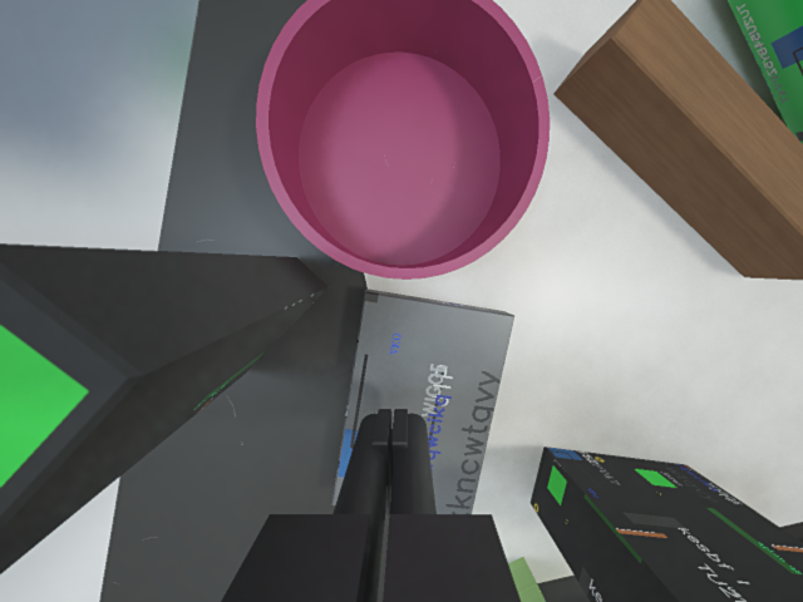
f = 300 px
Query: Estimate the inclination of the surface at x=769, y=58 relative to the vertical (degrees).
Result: 26
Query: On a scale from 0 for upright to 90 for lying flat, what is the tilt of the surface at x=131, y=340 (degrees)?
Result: 0
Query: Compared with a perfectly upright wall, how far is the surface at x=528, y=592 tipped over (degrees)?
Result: 0
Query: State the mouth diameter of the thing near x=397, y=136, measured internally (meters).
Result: 0.10
